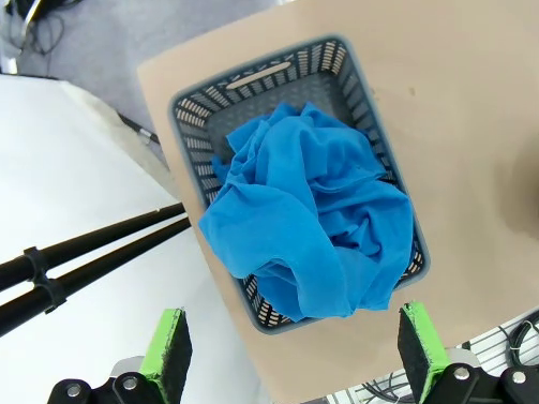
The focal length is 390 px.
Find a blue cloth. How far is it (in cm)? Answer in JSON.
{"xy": [303, 217], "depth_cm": 31.2}
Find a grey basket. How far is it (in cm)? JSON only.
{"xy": [318, 72], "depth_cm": 52.5}
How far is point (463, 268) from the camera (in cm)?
57.1
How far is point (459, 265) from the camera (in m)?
0.57
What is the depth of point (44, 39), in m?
1.32
